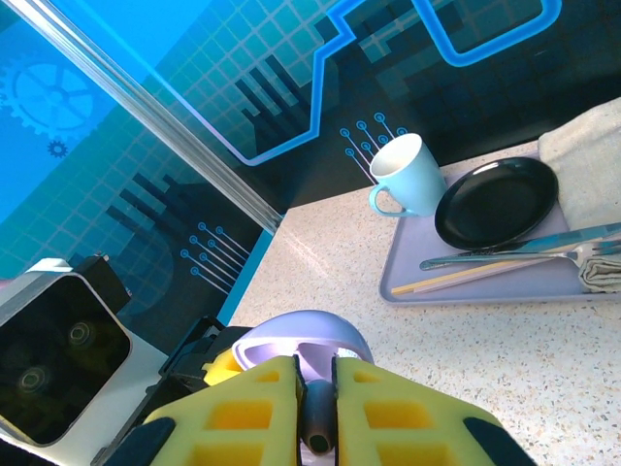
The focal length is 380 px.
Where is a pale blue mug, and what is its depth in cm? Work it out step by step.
Pixel: (404, 167)
Opposite edges: (408, 134), (408, 216)
Span in the image = 216 - 134 = 82 px
Physical span ~ 11.8 cm
Depth = focal length * physical span / span in the image = 380 * 11.8 / 82 = 54.7 cm
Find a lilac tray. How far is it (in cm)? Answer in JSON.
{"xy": [550, 281], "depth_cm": 38.3}
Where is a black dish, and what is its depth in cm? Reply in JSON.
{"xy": [499, 201], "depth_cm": 47.8}
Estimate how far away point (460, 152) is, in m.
0.597
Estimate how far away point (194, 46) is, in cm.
62.8
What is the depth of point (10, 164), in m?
0.621
